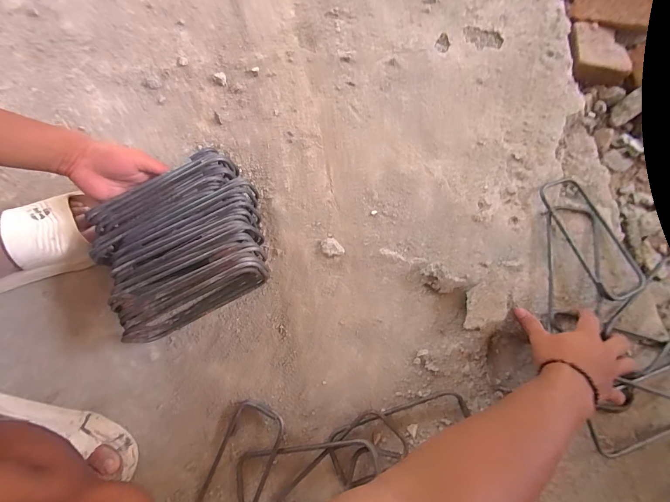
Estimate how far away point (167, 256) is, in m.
0.415
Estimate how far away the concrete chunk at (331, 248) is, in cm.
49.1
